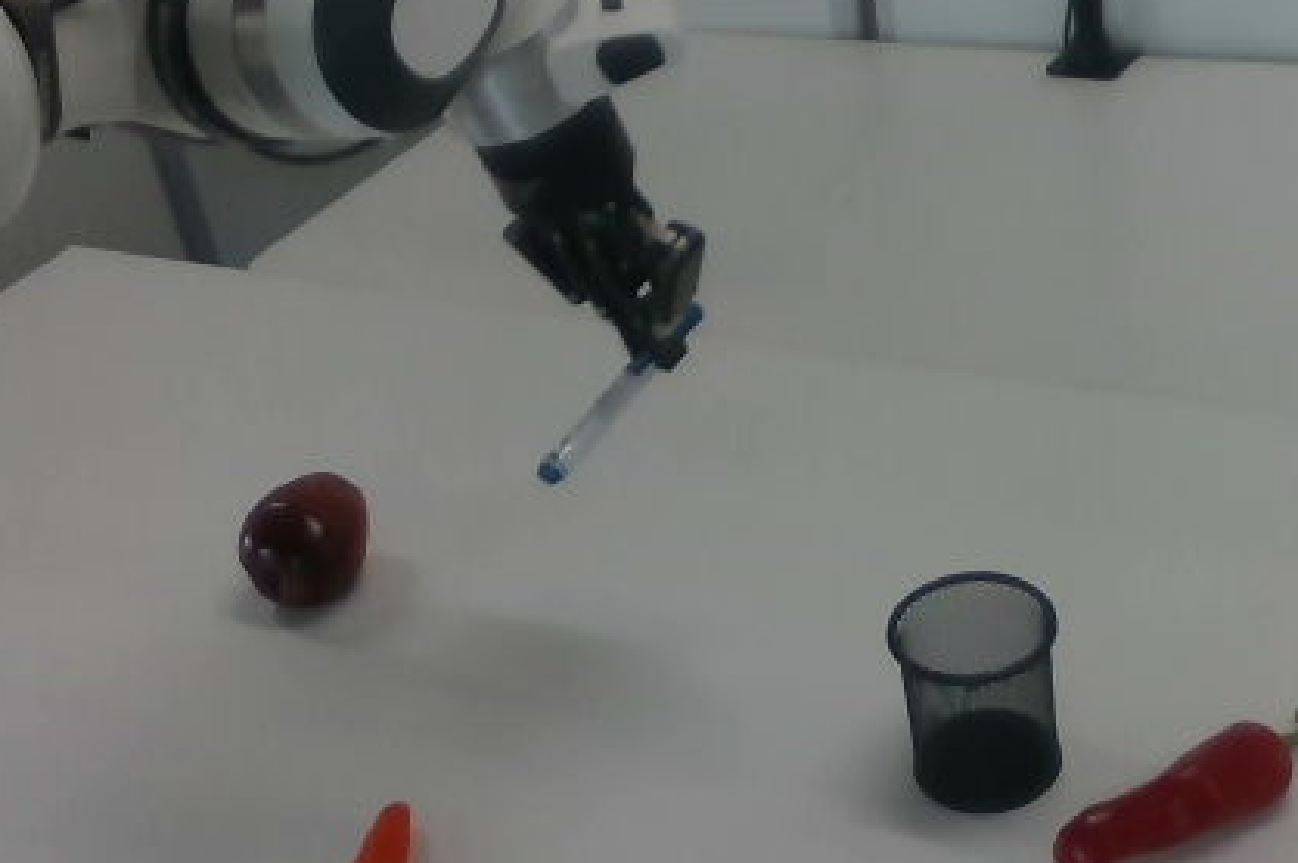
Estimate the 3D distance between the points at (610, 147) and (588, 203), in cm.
3.1
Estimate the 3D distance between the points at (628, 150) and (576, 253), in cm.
7.1
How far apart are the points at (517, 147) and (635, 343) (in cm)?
15.8
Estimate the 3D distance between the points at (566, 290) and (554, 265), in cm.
1.6
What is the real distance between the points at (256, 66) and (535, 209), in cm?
18.5
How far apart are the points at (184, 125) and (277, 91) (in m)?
0.073
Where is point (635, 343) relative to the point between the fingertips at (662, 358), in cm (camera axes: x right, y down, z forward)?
-1.5, -0.8, -1.0
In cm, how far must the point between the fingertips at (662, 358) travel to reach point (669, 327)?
3.2
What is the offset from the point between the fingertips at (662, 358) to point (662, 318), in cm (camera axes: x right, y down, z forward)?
0.5, -1.9, -5.7
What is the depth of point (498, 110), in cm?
91.6
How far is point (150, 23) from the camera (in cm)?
83.5
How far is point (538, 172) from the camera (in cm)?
94.8
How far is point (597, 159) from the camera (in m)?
0.957
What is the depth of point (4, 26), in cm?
65.1
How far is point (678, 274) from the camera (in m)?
0.989
